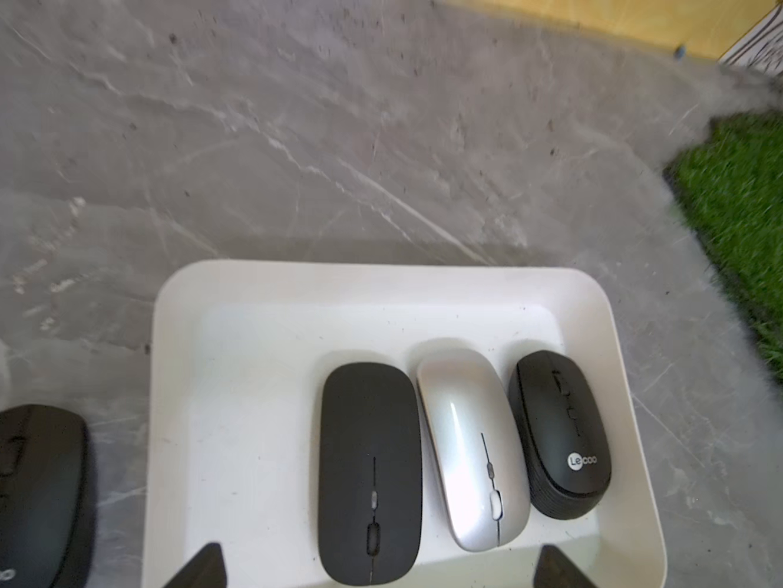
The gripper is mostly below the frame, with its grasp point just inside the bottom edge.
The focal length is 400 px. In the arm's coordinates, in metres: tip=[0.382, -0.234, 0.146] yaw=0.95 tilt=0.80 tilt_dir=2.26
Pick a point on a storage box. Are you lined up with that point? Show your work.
Storage box: pixel (233, 398)
Going straight down, the gripper lands at: (315, 516)
Error right in the image: about -0.047 m
Error up in the image: about 0.059 m
Image right, in the arm's axes = (cos(yaw), sin(yaw)) = (cos(0.95), sin(0.95)) = (0.582, 0.813)
Image up, in the arm's axes = (-sin(yaw), cos(yaw)) = (-0.813, 0.582)
Move = error right * image right + error up * image up = -0.047 * (0.582, 0.813) + 0.059 * (-0.813, 0.582) = (-0.075, -0.004) m
Target = tip + move = (0.382, -0.234) + (-0.075, -0.004) = (0.307, -0.238) m
Distance to move = sqrt((-0.075)^2 + (-0.004)^2) = 0.075 m
Lined up (within 0.02 m)? 0.075 >= 0.02, so no
